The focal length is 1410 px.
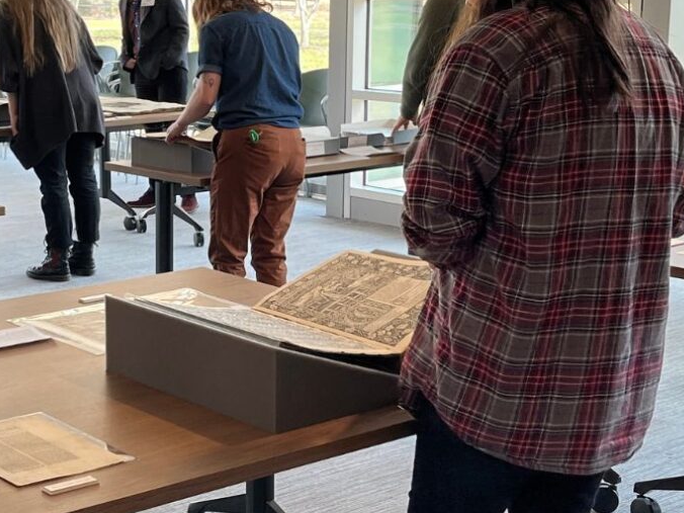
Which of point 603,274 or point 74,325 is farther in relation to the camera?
point 74,325

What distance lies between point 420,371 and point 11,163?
8.44 m

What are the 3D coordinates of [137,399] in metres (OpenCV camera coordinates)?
(-0.32, 0.22, 2.17)

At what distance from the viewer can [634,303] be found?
1.97 metres

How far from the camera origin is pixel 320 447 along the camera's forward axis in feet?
6.49

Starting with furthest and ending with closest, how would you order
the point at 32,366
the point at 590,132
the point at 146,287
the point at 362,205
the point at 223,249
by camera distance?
the point at 362,205 > the point at 223,249 > the point at 146,287 > the point at 32,366 > the point at 590,132

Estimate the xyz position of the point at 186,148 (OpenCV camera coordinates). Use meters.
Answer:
(-0.59, -0.41, 5.36)

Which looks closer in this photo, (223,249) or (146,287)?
(146,287)

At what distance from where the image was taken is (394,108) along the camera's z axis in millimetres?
7831

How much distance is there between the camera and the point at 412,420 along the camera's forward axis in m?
2.11

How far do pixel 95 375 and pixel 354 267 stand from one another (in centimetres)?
48

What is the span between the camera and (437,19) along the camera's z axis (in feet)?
17.3

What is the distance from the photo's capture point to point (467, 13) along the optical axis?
2.06 metres

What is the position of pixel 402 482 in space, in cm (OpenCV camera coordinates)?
(16, 61, 388)

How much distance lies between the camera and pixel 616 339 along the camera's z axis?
1.94 m

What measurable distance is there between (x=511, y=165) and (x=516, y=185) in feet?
0.09

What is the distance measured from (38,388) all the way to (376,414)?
1.77 ft

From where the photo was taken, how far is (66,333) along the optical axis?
2553mm

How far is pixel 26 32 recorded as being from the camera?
5897mm

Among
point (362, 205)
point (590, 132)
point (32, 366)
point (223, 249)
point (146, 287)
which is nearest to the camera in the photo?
point (590, 132)

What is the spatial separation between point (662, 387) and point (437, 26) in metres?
1.52

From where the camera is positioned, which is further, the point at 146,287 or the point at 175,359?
the point at 146,287
